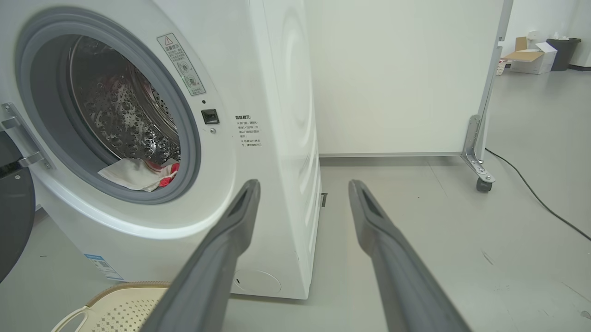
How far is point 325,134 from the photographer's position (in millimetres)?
948

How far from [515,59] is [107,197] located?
3.428 meters

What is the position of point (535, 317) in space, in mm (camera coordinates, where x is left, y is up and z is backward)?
(-528, -300, -446)

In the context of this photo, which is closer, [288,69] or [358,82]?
[288,69]

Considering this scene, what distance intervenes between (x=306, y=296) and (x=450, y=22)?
0.914 m

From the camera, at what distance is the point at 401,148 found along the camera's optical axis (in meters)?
0.927

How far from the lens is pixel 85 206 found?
0.480 meters

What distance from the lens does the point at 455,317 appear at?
0.173 ft

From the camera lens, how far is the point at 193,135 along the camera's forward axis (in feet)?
1.145

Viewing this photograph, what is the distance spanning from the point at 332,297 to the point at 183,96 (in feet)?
1.772

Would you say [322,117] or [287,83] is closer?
[287,83]

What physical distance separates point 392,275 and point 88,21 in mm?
438

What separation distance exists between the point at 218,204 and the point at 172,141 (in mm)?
426

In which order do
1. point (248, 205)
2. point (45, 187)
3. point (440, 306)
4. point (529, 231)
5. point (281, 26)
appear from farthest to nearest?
point (529, 231) > point (45, 187) > point (281, 26) > point (248, 205) > point (440, 306)

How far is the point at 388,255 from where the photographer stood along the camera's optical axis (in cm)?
7.1

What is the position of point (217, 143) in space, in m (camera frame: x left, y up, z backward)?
(0.117, 0.059, -0.348)

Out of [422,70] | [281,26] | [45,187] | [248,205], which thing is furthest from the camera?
[422,70]

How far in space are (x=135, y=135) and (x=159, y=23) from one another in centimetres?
51.5

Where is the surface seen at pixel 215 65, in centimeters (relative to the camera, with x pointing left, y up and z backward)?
(9.4, 14.0, -27.2)

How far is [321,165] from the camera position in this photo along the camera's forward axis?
1093 mm

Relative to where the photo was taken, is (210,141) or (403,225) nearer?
(210,141)

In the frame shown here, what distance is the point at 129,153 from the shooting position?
24.30 inches

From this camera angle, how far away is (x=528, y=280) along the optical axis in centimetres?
51.4
